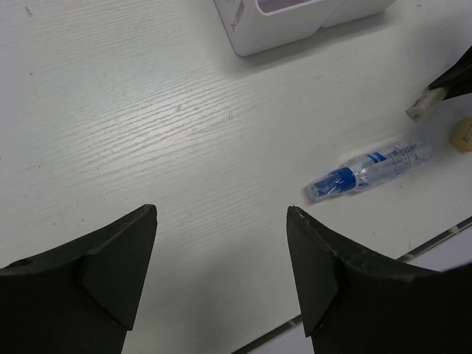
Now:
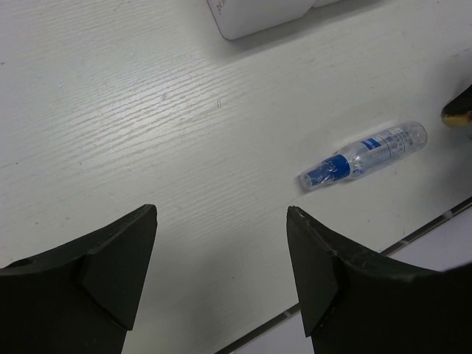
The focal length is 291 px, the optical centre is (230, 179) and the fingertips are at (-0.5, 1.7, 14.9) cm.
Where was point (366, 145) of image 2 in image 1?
[371, 158]
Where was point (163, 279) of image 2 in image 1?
[168, 284]
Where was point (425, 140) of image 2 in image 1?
[430, 155]
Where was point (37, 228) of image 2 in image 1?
[54, 228]
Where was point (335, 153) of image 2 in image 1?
[341, 166]
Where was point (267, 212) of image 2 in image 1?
[274, 221]
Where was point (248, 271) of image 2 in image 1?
[253, 279]
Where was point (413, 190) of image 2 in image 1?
[418, 204]
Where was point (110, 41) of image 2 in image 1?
[130, 55]
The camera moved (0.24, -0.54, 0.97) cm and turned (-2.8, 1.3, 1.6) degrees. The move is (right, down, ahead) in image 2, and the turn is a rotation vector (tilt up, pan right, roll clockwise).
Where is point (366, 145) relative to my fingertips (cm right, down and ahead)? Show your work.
Match in image 1: (371, 158)
Lens distortion: small
Corrected for the turn = (371, 158) rotated by (2.8, -1.3, -1.6) degrees = (363, 140)
Disparity in y = 140 - 145 = -5 px, too small to triangulate
Depth by eye ~ 26.7 cm
Right of the camera = (x - centre x) * depth / focal length = (366 - 230) * 26.7 / 291 = 12.5 cm
Down from the camera = (y - centre y) * depth / focal length = (145 - 179) * 26.7 / 291 = -3.1 cm
From the fingertips = (right, down, depth) - fingertips = (12.5, -3.1, 26.7) - (-0.5, 1.7, 14.9) = (13.0, -4.8, 11.8) cm
If I closed now, would that point be between the fingertips? no
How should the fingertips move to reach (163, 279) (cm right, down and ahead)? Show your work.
Match in image 1: (168, 284)
Lens distortion: small
Corrected for the turn = (168, 284) rotated by (2.8, -1.3, -1.6) degrees = (165, 270)
Disparity in y = 270 - 279 = -9 px, too small to triangulate
Depth by eye ~ 24.9 cm
Right of the camera = (x - centre x) * depth / focal length = (163 - 230) * 24.9 / 291 = -5.7 cm
Down from the camera = (y - centre y) * depth / focal length = (279 - 179) * 24.9 / 291 = 8.6 cm
From the fingertips = (right, down, depth) - fingertips = (-5.7, 8.6, 24.9) - (-0.5, 1.7, 14.9) = (-5.2, 6.9, 10.0) cm
If I closed now, would that point be between the fingertips? no
